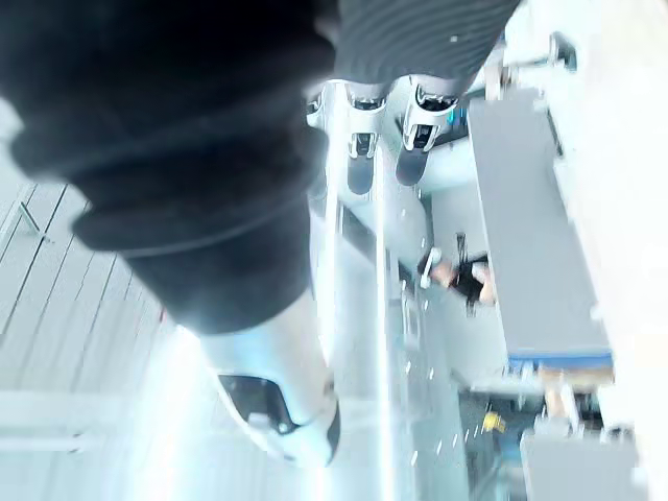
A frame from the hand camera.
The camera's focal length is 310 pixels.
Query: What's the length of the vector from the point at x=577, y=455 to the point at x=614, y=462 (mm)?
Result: My estimate is 80 mm.
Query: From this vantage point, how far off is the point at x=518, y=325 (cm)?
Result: The camera is 102 cm from the point at x=518, y=325.
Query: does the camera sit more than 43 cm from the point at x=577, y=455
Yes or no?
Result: Yes.
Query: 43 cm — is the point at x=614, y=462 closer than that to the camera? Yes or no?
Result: No.
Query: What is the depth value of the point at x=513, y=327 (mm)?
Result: Roughly 1031 mm.
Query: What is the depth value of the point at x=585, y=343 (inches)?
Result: Somewhere near 36 in.
